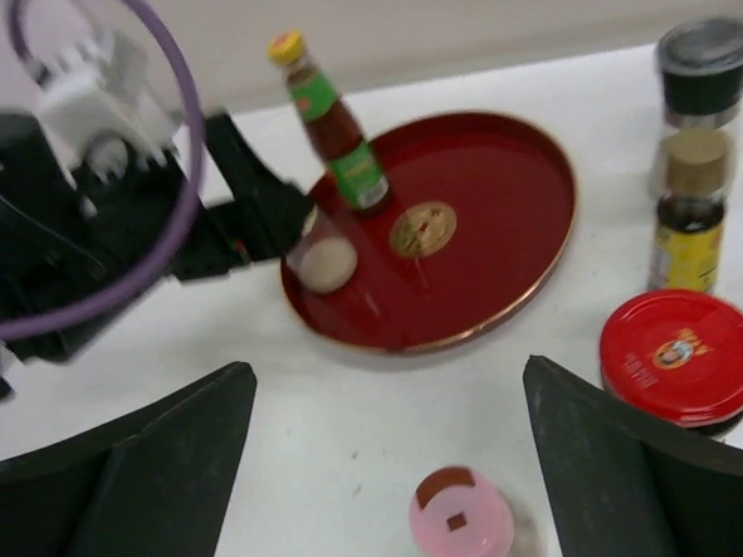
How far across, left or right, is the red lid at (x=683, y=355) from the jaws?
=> Right: 12.7 cm.
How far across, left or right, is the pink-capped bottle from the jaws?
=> Right: 3.6 cm.
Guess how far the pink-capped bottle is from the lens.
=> 23.3 cm.
